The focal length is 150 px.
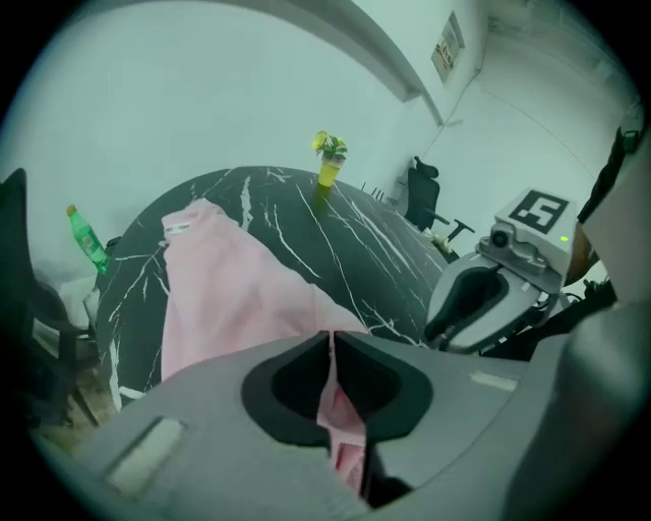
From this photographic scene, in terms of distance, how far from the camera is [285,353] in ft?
0.237

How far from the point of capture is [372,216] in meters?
0.453

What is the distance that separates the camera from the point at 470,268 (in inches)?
4.99

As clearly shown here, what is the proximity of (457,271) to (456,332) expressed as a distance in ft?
0.229

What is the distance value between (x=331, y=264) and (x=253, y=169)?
0.410 metres

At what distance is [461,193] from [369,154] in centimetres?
109.0

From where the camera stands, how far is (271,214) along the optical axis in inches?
11.61

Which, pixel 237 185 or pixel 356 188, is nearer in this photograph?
pixel 237 185

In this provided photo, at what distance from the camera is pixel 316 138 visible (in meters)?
0.390

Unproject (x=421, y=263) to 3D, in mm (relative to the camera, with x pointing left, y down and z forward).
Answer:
(-246, 18, 368)

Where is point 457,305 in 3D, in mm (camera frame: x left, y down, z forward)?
(-124, 48, 118)

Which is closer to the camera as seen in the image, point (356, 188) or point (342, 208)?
point (342, 208)

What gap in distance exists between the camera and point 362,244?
329 mm

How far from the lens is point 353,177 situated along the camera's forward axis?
1152 mm

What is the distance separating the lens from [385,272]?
0.290m

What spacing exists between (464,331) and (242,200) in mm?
398

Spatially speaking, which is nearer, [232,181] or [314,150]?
[232,181]
